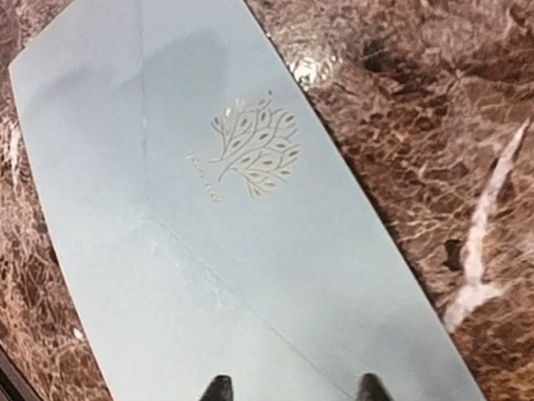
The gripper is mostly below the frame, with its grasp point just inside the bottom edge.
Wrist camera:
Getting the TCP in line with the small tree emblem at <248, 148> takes 14 mm to the left and 26 mm up.
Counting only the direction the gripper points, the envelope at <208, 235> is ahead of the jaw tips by 56 mm.
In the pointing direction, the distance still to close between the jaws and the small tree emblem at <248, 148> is 69 mm.
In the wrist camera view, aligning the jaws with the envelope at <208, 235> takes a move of 26 mm to the left and 2 mm up.
